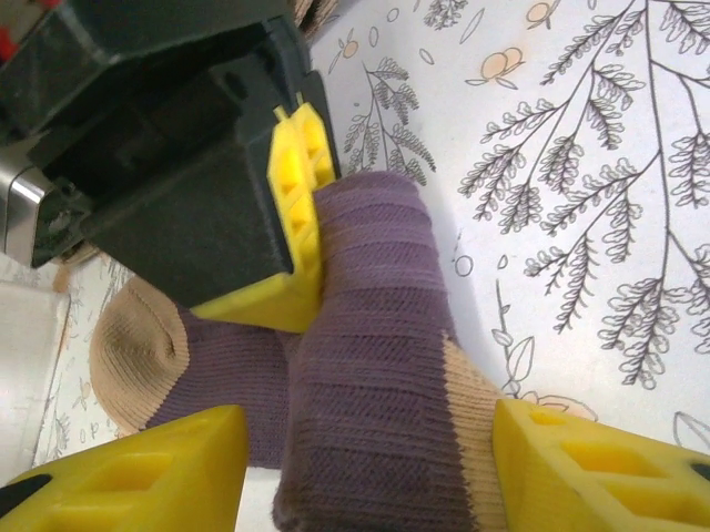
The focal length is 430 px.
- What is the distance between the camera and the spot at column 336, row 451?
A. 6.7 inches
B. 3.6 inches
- B
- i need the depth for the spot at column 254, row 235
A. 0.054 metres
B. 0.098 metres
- B
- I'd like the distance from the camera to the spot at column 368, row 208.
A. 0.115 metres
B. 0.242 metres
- A
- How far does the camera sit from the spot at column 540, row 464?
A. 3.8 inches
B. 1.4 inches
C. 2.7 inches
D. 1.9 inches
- C
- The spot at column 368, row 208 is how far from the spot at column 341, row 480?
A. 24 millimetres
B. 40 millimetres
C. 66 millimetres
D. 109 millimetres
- C
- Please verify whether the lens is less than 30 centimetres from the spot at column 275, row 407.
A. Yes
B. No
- A
